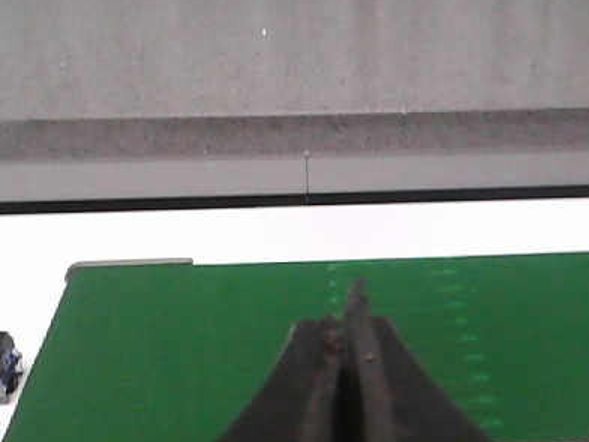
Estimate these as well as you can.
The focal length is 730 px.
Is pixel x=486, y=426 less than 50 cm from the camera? Yep
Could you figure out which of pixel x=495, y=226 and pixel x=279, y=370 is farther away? pixel x=495, y=226
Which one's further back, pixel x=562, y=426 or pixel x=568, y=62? pixel x=568, y=62
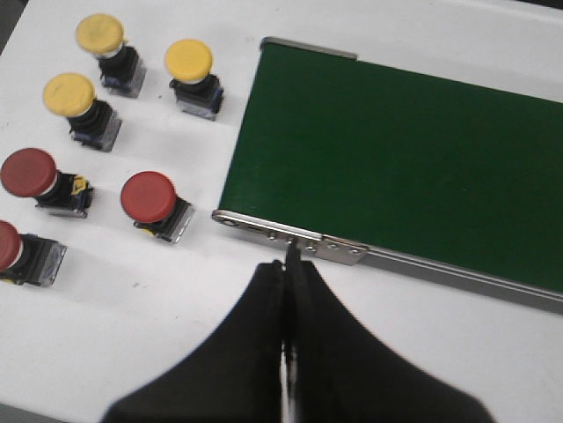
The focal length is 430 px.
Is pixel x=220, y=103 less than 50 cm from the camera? Yep
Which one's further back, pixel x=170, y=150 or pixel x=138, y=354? pixel x=170, y=150
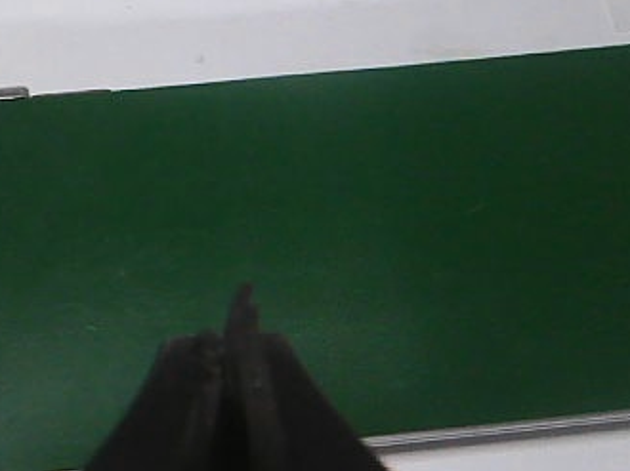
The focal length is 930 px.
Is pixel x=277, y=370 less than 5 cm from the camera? Nope
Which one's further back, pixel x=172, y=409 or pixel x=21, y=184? pixel x=21, y=184
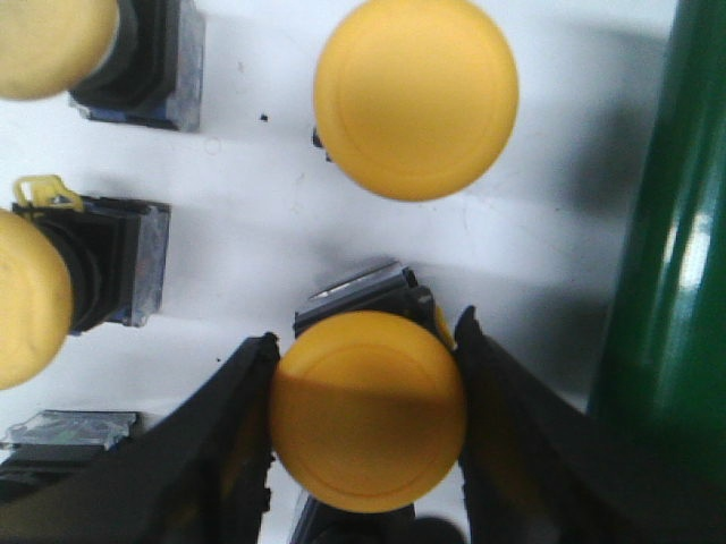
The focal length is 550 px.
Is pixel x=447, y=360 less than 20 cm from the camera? Yep
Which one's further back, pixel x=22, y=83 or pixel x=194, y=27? pixel x=194, y=27
